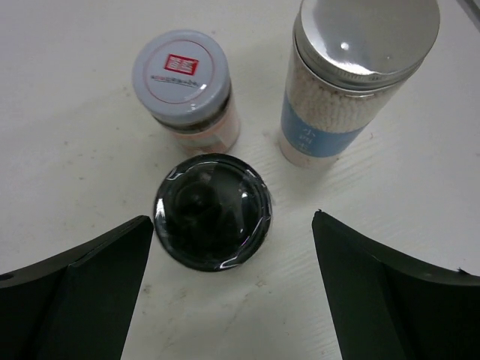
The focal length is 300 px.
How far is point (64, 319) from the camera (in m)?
0.08
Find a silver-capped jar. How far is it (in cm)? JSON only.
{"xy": [357, 49], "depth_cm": 11.9}
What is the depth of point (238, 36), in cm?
29.3
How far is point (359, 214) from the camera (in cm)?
25.1
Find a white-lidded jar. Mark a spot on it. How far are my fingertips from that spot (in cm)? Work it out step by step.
Where the fingertips would meet: at (231, 221), depth ~ 14.9 cm
White-lidded jar: at (181, 76), depth ~ 18.2 cm
Ahead = object depth - fingertip depth = 18.2 - 14.9 = 3.3 cm
Right of the fingertips ~ -3.2 cm
Down from the fingertips ~ -8.5 cm
Distance = sqrt(ahead**2 + right**2 + down**2) = sqrt(3.3**2 + (-3.2)**2 + (-8.5)**2) = 9.7 cm
